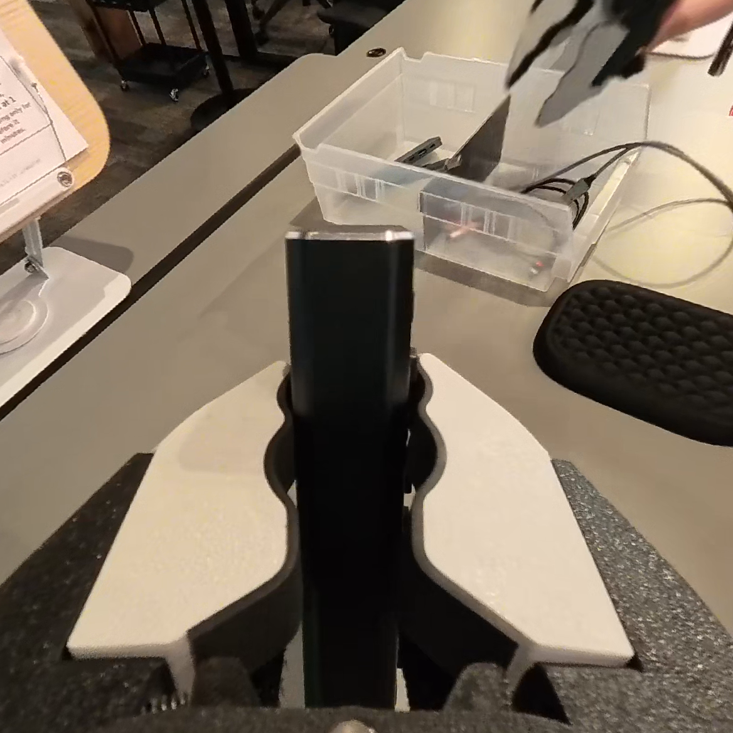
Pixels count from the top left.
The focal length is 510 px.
What distance separates the grey desk near (173, 383) from the camera in cm?
46.6 cm
Give the depth of the hub near (348, 449) relative to the camera. I need it in cm.
10.5 cm
What is the range offset of pixel (489, 39) behind pixel (589, 644) in cm?
86.4 cm
Estimate how far from the lens pixel (622, 310) is. I need it in cm.
44.5 cm
How far is pixel (685, 518) from me, looking through this camera in cm?
34.7 cm
